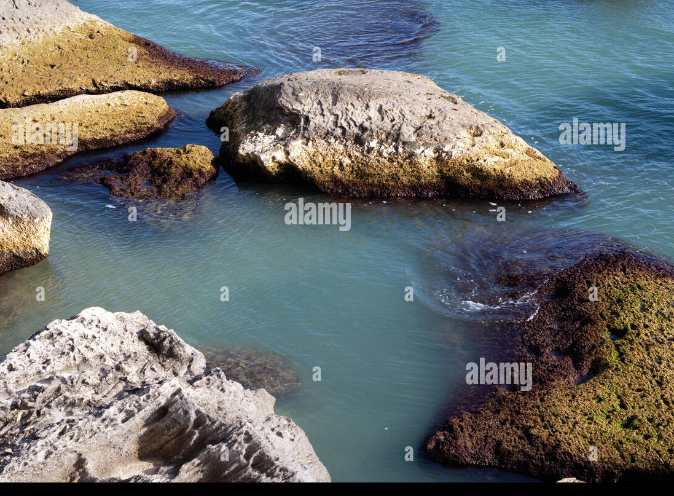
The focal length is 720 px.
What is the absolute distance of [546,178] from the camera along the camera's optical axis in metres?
16.7

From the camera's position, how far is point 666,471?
9800 mm

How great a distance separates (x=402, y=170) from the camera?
1644 cm

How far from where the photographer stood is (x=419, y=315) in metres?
12.9

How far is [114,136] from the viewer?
1877 centimetres

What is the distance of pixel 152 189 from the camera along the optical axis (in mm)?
16693

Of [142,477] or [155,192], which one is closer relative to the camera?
[142,477]

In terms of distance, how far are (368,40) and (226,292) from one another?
14.6 metres

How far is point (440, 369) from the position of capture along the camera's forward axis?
1174 centimetres

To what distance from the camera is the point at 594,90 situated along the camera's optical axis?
21261 mm

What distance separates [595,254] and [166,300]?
8.39m

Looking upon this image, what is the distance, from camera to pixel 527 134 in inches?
754

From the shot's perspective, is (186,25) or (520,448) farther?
(186,25)

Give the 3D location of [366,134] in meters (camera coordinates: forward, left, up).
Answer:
(16.46, -0.67, 2.61)

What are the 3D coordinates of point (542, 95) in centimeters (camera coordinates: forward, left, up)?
(2113, -602, 446)

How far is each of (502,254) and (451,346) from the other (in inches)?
126

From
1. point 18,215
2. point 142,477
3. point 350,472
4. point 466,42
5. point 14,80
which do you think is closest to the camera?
point 142,477

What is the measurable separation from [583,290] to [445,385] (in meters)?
3.47

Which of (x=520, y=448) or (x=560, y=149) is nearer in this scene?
(x=520, y=448)

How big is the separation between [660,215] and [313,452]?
10.9 m

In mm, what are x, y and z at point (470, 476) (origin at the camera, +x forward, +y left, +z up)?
(9791, -1805, -3097)

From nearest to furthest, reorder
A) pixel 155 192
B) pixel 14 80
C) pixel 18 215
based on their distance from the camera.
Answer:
pixel 18 215
pixel 155 192
pixel 14 80

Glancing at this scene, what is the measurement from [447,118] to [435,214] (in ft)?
7.90
